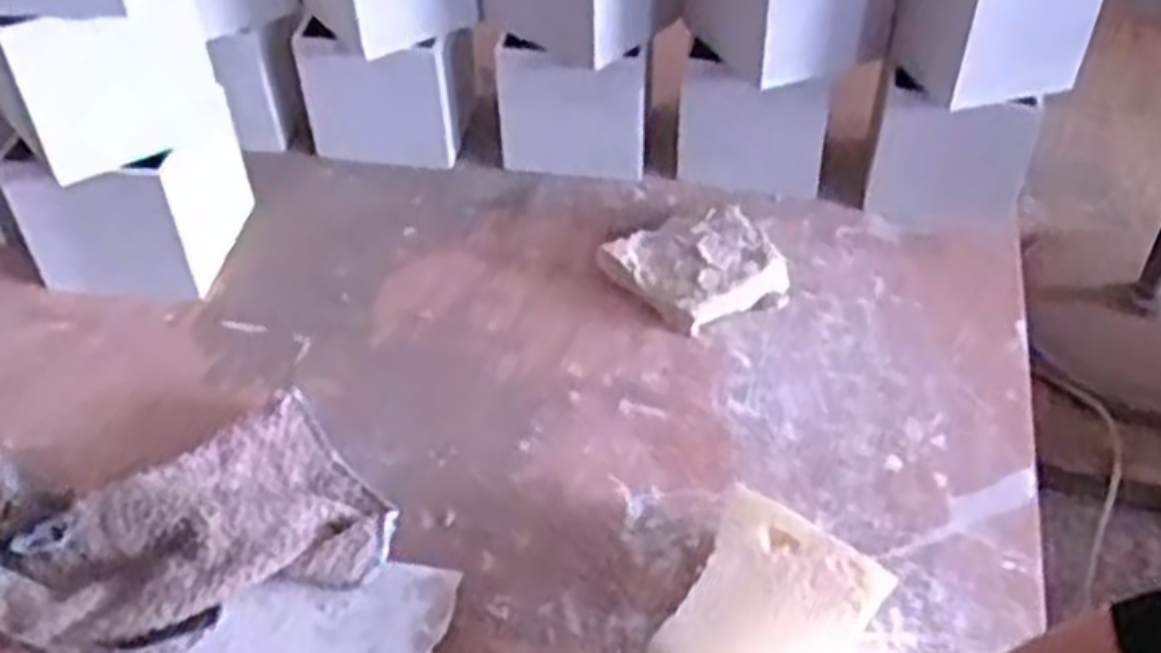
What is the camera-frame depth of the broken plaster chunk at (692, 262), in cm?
80.2
